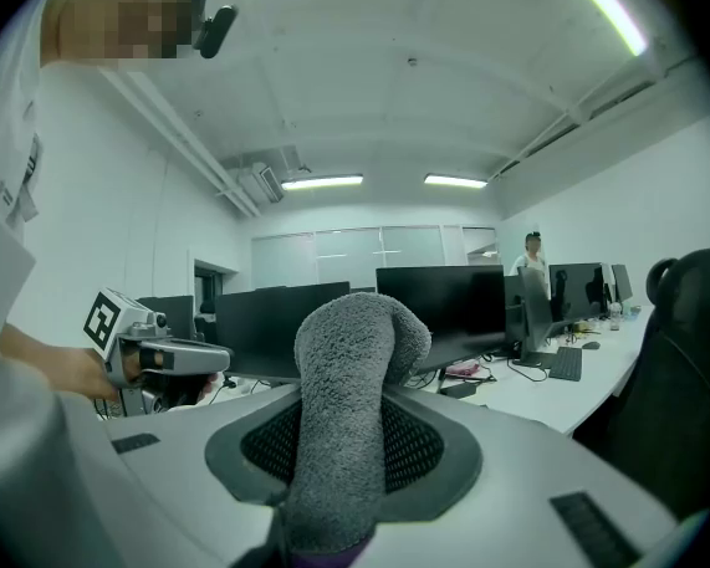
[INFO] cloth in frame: yes
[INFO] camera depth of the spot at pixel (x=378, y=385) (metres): 0.08
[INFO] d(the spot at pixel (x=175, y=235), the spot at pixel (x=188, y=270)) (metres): 0.45
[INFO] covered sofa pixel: covered sofa not found
